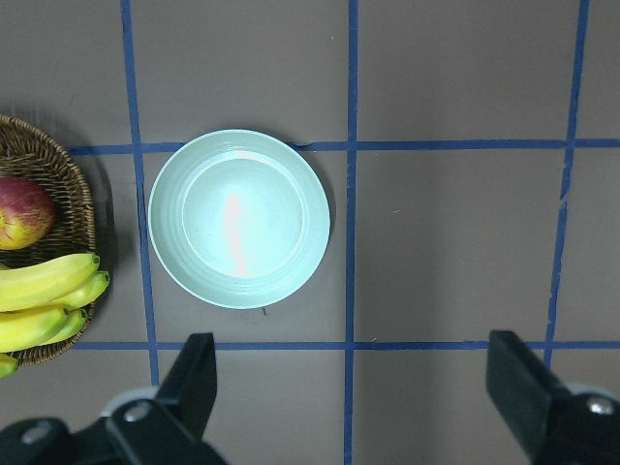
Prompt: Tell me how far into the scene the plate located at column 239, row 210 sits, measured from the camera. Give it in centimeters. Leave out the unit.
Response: 50.8

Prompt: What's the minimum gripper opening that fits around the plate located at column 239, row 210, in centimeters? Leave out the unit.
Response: 19.7

